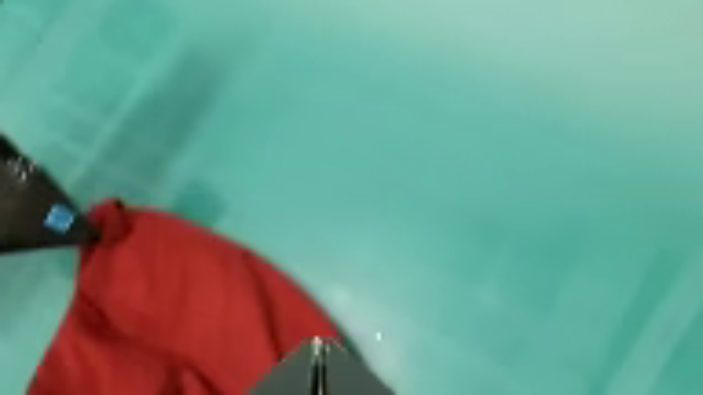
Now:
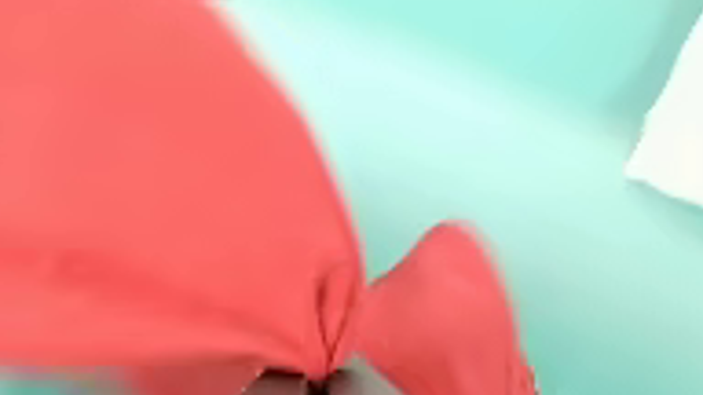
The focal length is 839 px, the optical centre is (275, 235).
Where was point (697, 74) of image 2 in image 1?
out of view
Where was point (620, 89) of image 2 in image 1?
out of view
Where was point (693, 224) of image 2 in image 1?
out of view
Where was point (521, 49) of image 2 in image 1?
out of view
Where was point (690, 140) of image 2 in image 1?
out of view
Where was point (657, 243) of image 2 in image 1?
out of view
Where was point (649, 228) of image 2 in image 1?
out of view
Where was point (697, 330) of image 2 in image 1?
out of view
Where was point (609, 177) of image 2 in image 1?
out of view
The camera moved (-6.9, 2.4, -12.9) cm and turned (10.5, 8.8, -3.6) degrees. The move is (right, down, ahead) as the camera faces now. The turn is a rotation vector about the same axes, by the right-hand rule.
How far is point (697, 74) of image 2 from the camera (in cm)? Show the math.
In image 1: out of view, so can't triangulate
Depth ≈ 66.6 cm
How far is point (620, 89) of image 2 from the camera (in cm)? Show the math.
In image 1: out of view, so can't triangulate
Depth ≈ 67.9 cm
